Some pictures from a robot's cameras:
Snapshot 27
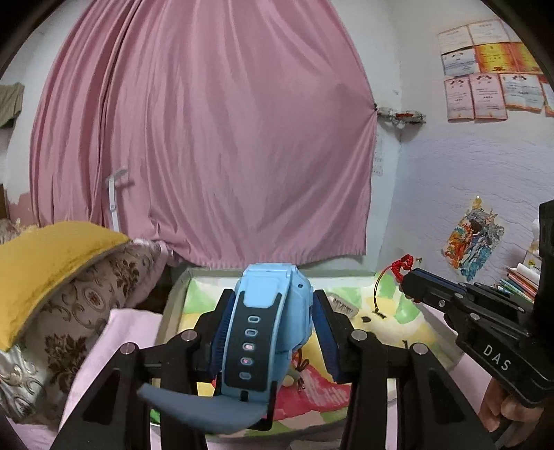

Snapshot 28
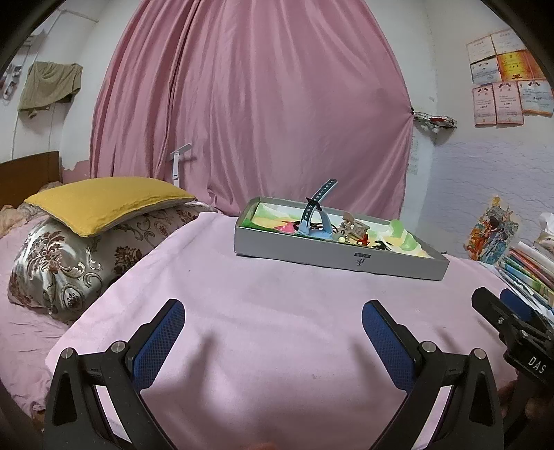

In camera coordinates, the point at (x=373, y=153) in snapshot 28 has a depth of 115 cm.
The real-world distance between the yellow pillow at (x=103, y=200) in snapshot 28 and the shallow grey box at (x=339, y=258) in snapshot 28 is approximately 54 cm.
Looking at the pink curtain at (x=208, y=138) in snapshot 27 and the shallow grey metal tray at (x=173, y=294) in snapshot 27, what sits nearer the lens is the shallow grey metal tray.
